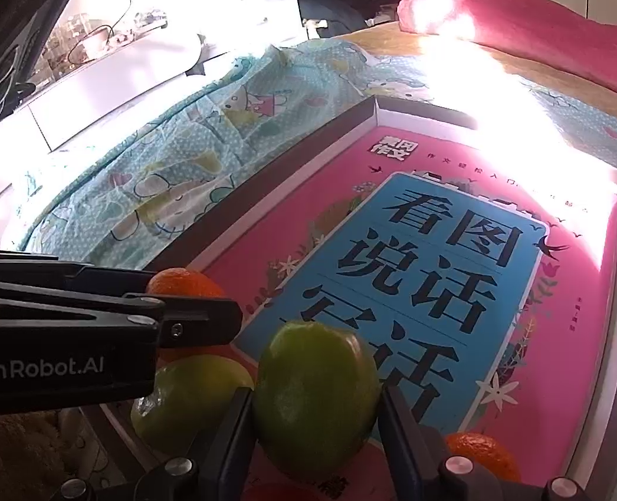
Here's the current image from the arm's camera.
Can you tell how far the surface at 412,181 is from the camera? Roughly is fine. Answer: 24 centimeters.
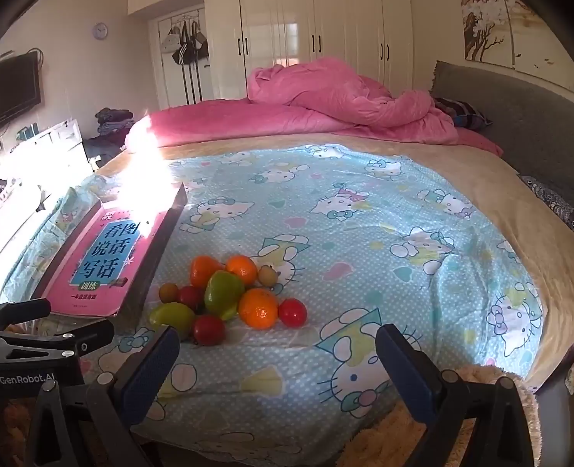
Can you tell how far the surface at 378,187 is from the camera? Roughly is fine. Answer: 45 centimeters.
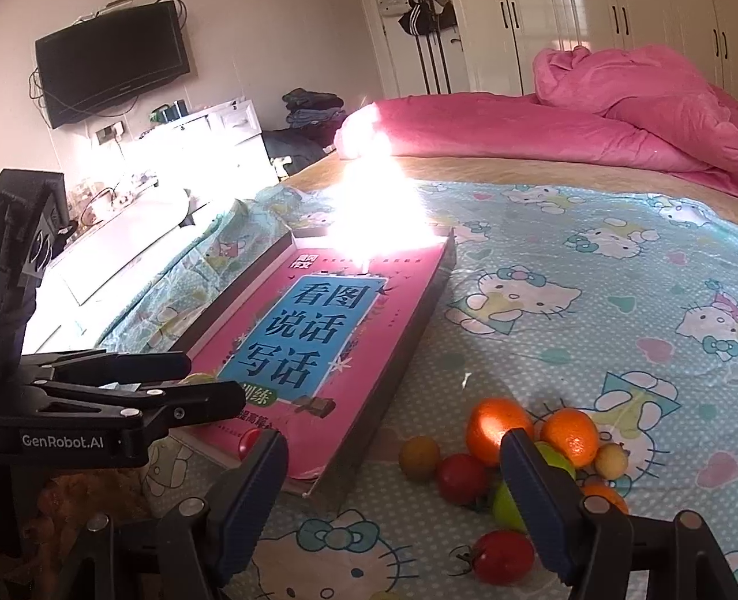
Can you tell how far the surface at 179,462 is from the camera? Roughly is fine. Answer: 25 centimeters.
